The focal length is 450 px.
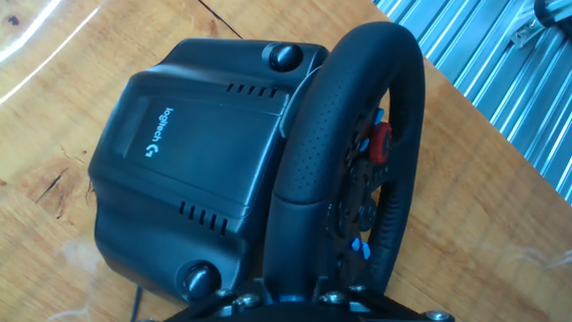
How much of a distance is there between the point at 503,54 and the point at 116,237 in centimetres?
60.1

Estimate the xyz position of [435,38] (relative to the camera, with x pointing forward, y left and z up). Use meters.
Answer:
(0.633, -0.212, 0.173)

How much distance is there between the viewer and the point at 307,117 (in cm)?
25.2

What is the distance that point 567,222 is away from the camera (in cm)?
68.3

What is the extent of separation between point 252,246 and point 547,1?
0.59 metres

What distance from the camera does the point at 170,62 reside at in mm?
430

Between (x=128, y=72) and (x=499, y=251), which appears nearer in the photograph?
(x=128, y=72)

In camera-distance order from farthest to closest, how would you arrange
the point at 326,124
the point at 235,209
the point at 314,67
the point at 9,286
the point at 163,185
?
1. the point at 9,286
2. the point at 314,67
3. the point at 163,185
4. the point at 235,209
5. the point at 326,124

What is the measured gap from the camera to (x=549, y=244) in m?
0.66

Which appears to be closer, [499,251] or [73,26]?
[73,26]

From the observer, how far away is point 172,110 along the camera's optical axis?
0.39 meters

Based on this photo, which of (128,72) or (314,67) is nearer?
(314,67)

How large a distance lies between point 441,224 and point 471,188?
2.86 inches

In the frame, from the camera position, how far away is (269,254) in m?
0.25

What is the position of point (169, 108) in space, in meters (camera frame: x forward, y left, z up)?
(0.390, 0.100, 0.045)

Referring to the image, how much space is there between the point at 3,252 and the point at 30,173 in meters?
0.07

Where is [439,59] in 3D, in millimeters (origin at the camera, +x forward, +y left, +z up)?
(631, -217, 143)

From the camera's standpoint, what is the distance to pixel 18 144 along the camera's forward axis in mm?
435

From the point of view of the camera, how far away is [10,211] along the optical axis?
0.43 m

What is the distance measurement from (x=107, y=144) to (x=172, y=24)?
0.555 feet

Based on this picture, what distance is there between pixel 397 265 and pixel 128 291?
318 millimetres

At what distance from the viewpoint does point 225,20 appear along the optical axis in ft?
1.71

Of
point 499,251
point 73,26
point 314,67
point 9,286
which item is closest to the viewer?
point 314,67
